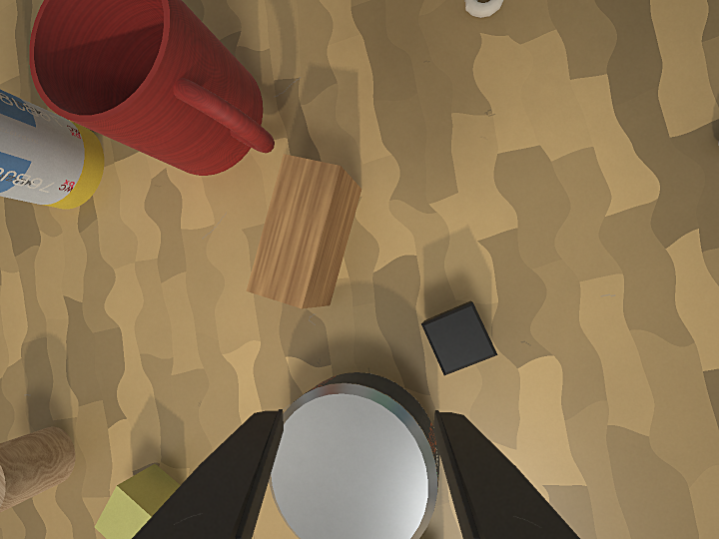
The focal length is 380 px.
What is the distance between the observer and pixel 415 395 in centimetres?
21.0

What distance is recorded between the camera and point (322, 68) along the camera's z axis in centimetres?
23.4

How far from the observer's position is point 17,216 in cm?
28.7

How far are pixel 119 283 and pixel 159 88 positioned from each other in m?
0.15

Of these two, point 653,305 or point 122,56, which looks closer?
point 653,305

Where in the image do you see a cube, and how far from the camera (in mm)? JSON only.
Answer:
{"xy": [458, 338], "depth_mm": 181}

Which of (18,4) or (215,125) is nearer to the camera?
(215,125)

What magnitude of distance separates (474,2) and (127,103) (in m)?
0.18

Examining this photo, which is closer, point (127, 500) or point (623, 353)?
point (623, 353)

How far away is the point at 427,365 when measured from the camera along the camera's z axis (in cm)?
20.9

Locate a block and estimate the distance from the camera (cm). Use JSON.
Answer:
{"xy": [305, 233], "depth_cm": 18.5}

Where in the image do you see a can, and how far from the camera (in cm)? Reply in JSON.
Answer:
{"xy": [357, 461], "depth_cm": 18.1}

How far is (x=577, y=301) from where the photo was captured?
0.19 meters

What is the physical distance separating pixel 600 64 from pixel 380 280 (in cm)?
15.9

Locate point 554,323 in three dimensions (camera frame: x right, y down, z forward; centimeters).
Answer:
(9.9, 2.8, 19.6)

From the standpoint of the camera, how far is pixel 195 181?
0.825 ft

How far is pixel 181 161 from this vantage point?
0.22 m

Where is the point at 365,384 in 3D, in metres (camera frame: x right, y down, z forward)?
(0.003, 0.057, 0.189)

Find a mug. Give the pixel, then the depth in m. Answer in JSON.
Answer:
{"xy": [119, 56], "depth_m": 0.220}

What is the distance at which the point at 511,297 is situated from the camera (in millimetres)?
201

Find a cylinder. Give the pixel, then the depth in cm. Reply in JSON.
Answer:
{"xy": [34, 464], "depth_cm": 23.8}

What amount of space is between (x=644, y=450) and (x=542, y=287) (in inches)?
3.48
